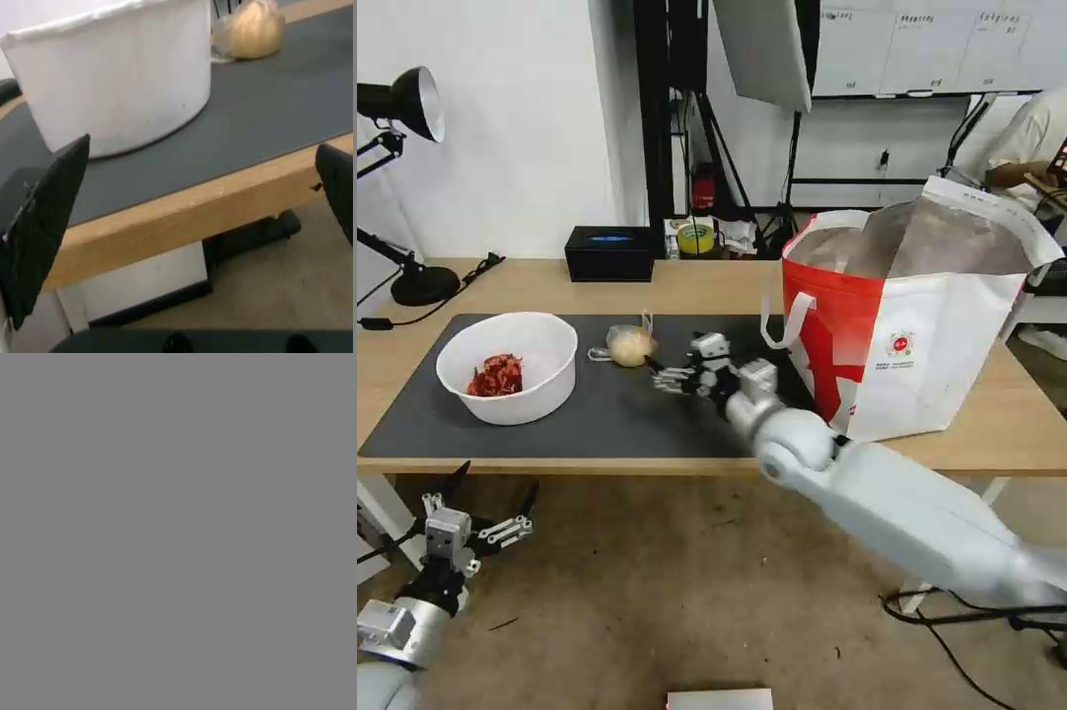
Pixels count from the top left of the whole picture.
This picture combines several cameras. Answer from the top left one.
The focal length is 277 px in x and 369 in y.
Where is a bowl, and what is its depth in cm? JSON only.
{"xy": [118, 74], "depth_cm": 23.0}
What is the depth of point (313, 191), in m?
0.200
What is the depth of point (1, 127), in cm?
43.0
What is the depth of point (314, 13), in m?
0.591
